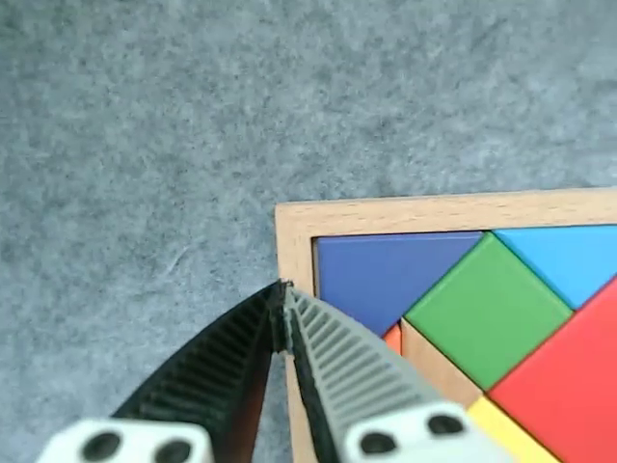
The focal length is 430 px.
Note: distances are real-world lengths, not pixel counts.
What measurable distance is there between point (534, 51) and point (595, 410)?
0.359 feet

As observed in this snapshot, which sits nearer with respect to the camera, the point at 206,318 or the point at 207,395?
the point at 207,395

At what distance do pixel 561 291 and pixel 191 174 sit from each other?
118 millimetres

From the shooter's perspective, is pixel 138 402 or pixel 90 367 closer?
pixel 138 402

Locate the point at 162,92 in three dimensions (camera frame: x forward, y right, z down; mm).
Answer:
(135, -45, -43)

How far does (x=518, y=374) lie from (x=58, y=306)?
0.151 meters

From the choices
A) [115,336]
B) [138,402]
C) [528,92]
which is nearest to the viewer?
[138,402]

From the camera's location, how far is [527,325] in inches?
5.13

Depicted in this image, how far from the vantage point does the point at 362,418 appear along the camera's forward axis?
79 millimetres

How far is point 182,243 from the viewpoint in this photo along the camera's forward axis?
143 mm

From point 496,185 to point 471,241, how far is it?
0.79 inches

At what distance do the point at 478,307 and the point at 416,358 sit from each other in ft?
0.080

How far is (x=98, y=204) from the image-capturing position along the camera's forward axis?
0.467 feet

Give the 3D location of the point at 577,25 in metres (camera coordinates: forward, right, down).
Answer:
(0.124, 0.077, -0.059)

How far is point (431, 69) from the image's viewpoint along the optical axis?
129 millimetres

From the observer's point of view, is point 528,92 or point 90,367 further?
point 90,367

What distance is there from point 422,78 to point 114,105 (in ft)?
0.311

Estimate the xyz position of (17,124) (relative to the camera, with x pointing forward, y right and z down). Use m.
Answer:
(0.140, -0.093, -0.034)

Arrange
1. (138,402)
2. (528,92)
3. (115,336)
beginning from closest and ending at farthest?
(138,402), (528,92), (115,336)

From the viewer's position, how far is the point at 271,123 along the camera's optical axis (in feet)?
0.441

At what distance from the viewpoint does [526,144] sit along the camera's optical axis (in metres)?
0.131

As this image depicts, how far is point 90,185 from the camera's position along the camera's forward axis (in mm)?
142

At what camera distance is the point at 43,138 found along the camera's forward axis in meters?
0.140
